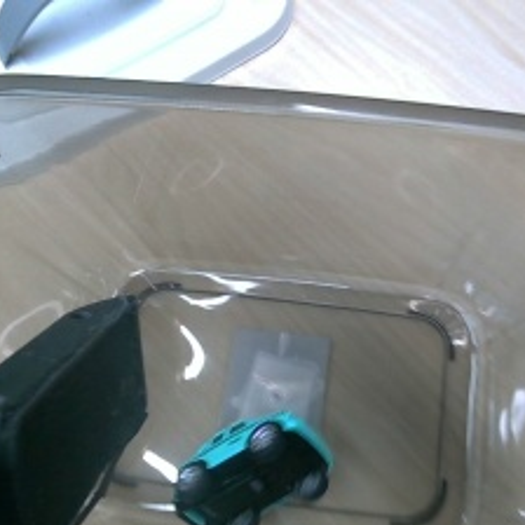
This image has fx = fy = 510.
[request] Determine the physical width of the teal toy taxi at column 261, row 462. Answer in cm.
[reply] 3.8
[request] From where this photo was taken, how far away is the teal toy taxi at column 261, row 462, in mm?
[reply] 218
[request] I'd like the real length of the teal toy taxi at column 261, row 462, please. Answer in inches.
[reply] 2.6
